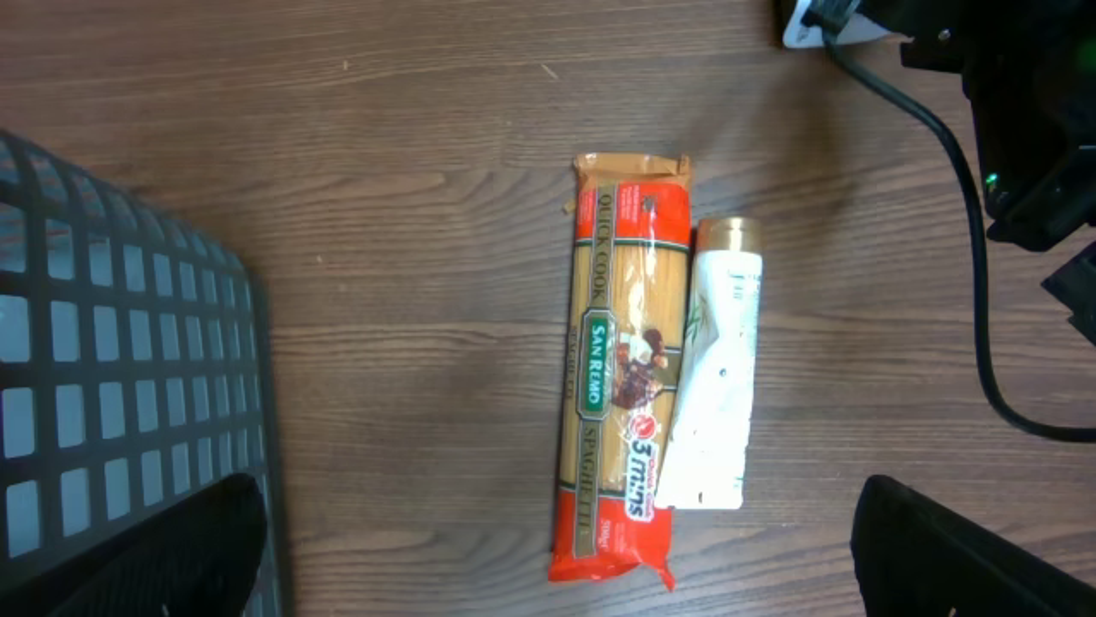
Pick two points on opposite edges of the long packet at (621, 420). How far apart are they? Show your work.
Real span ≈ 30.9 cm
Edge pixels: (612, 576), (638, 155)
Apparent span = sqrt((638 - 612)^2 + (576 - 155)^2) = 422 px
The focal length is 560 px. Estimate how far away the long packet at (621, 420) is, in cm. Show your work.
Depth = focal length * real span / apparent span = 560 * 30.9 / 422 = 41.0 cm
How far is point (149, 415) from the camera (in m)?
0.28
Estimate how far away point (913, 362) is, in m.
0.42
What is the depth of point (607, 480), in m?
0.39
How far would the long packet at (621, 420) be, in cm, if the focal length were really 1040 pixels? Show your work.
Depth = focal length * real span / apparent span = 1040 * 30.9 / 422 = 76.2 cm
